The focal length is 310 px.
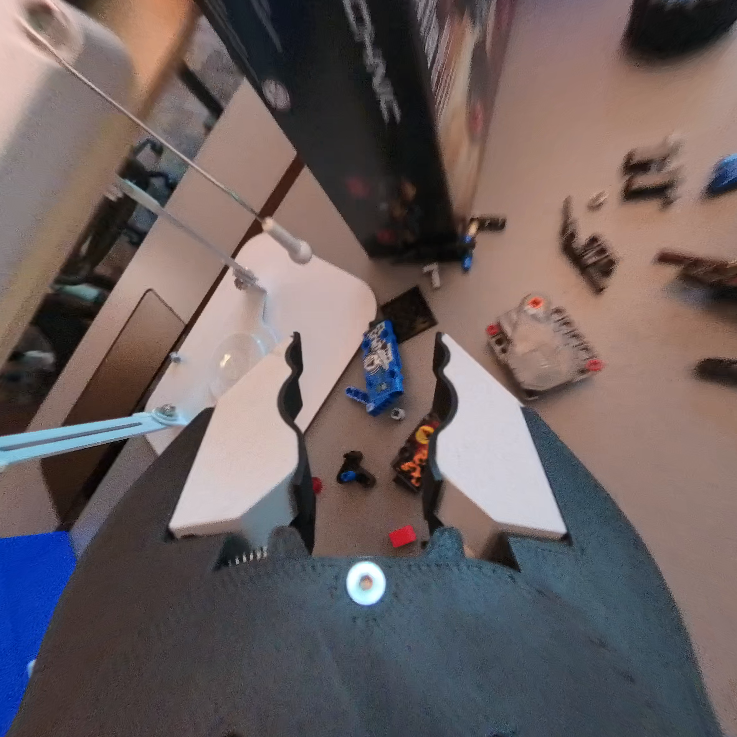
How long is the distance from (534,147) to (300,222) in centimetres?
18.7

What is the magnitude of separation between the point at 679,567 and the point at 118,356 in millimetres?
485

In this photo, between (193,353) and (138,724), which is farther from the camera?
(193,353)

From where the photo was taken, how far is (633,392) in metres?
0.157

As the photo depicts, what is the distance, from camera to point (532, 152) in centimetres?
20.6

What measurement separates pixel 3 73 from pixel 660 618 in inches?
7.36

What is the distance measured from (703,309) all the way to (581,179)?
0.331ft

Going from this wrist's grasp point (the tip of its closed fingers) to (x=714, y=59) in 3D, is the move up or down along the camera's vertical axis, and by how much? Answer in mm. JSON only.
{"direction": "up", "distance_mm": 159}

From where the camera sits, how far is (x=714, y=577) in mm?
132

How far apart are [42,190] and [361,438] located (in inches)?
7.19

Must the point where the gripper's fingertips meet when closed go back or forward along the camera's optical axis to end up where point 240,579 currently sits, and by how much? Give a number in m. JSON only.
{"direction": "back", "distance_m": 0.102}

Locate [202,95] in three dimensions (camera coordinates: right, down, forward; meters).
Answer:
(-0.736, -1.211, 1.371)

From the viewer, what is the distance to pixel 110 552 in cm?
5.7

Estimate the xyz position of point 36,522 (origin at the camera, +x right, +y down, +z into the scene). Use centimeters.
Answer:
(-37.6, 17.4, 35.0)

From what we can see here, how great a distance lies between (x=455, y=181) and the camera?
165 millimetres

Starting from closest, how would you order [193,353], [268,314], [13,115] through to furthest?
[13,115] → [268,314] → [193,353]

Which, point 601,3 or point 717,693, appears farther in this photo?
point 601,3

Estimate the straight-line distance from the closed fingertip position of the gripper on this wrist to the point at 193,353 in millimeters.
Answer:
217

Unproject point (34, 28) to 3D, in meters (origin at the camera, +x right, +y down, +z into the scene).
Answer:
(-0.089, -0.091, 0.083)

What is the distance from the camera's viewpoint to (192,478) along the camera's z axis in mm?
70

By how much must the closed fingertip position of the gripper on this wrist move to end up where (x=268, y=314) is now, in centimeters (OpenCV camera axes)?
(-8.6, -3.0, 11.4)

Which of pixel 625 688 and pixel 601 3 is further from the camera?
pixel 601 3

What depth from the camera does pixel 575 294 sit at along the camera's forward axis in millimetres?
177

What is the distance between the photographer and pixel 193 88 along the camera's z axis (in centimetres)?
134.3

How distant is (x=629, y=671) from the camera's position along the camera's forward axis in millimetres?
43

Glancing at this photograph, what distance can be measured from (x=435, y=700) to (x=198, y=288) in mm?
358

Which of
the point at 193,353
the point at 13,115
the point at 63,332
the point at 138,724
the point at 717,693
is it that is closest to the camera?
the point at 138,724
